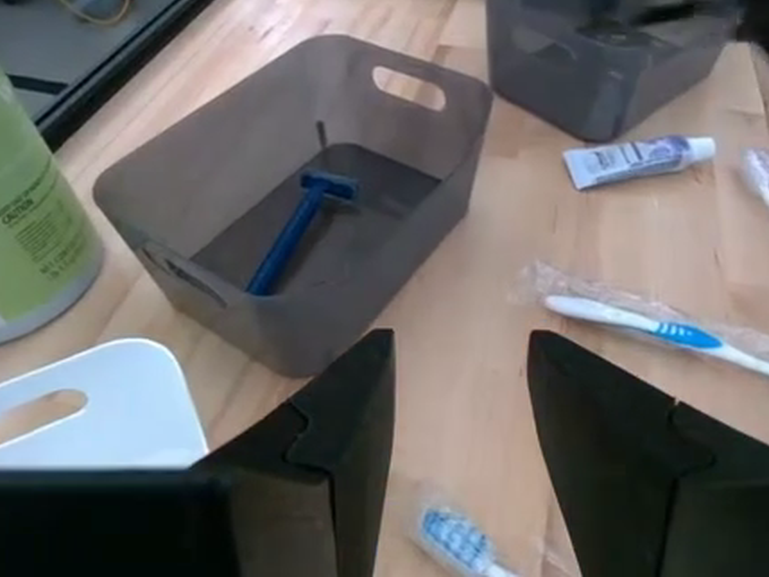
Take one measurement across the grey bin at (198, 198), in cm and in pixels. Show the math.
Physical size ≈ 15.6 cm
Edge pixels: (242, 82), (401, 286)
Size in pixels = √((401 - 242)² + (286 - 82)²) = 259 px
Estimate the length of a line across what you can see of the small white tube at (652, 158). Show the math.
Physical size ≈ 10.2 cm
Edge pixels: (569, 170), (714, 150)
Size in pixels = √((714 - 569)² + (170 - 150)²) = 146 px
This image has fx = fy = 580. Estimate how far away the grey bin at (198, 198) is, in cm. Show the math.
Depth = focal length × physical size / size in pixels = 580 × 15.6 / 259 = 34.9 cm
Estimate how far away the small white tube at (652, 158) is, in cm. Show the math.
Depth = focal length × physical size / size in pixels = 580 × 10.2 / 146 = 40.5 cm
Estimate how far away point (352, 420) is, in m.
0.07
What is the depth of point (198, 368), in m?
0.31
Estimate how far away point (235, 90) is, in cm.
34.1
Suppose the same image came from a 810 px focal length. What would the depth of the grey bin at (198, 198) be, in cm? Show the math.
Depth = focal length × physical size / size in pixels = 810 × 15.6 / 259 = 48.8 cm
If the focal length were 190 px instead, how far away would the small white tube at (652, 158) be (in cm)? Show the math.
Depth = focal length × physical size / size in pixels = 190 × 10.2 / 146 = 13.3 cm
